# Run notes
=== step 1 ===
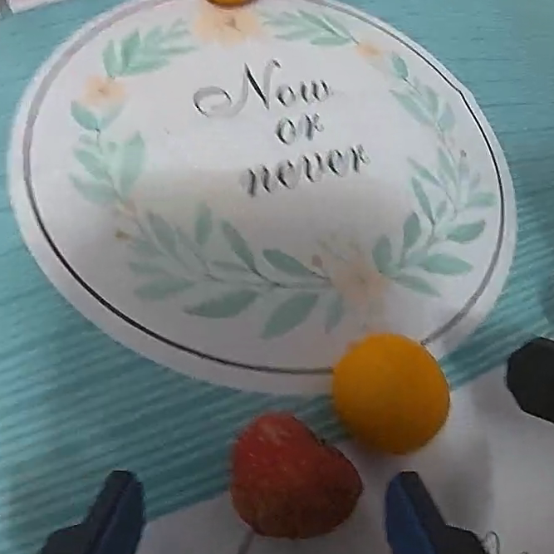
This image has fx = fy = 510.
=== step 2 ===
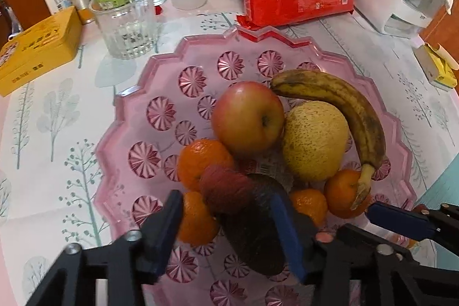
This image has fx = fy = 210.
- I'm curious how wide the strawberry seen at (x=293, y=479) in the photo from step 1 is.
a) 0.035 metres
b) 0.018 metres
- a)
